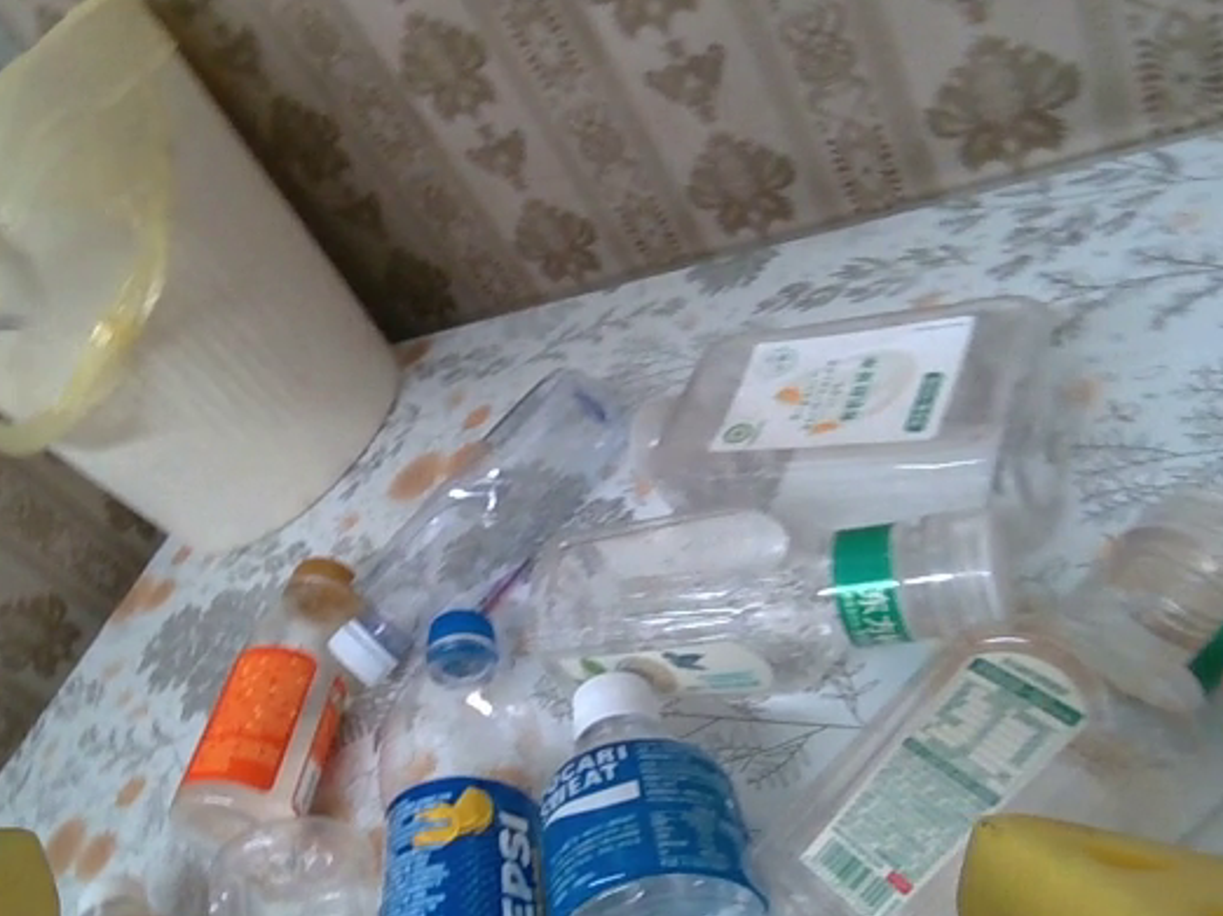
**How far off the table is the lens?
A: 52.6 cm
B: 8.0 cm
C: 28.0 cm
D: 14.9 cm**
C: 28.0 cm

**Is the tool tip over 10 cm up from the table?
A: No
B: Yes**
B: Yes

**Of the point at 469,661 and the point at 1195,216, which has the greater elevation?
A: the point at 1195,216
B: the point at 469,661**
B: the point at 469,661

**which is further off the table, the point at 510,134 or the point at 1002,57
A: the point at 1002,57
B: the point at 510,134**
B: the point at 510,134

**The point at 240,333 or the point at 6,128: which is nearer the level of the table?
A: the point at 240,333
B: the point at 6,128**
A: the point at 240,333

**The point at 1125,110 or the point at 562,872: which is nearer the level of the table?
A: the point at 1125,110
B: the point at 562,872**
A: the point at 1125,110

